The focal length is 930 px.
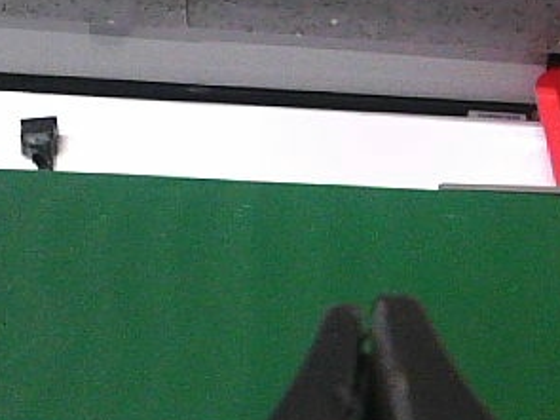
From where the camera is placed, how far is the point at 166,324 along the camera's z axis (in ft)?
1.172

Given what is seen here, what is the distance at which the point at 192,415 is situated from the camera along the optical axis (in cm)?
32.4

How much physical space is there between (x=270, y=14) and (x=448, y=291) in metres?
0.249

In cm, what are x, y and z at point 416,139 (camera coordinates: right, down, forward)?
(8.4, -4.3, 57.3)

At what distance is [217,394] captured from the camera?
1.084 ft

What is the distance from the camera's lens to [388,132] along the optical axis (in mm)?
579

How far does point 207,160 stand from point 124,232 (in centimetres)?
16.5

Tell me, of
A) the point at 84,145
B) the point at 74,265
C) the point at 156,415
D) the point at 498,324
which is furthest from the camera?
the point at 84,145

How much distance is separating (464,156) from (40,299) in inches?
11.11

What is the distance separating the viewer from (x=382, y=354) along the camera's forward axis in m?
0.098

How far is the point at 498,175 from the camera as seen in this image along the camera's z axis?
54.1 cm

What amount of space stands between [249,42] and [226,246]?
0.749 ft

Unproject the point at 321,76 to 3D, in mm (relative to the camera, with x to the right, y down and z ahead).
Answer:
(27, -86, 600)

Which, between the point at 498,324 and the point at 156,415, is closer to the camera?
the point at 156,415

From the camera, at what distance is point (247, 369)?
1.111 feet

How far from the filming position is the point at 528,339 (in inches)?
13.61

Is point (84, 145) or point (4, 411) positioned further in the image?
point (84, 145)

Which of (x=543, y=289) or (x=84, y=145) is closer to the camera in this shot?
(x=543, y=289)

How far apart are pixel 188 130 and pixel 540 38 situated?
0.725 ft

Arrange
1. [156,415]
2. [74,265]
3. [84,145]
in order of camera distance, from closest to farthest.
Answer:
[156,415]
[74,265]
[84,145]

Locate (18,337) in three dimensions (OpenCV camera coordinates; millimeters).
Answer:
(-93, 45, 354)

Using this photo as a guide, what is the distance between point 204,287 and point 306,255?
0.143 ft

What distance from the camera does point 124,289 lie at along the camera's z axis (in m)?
0.373
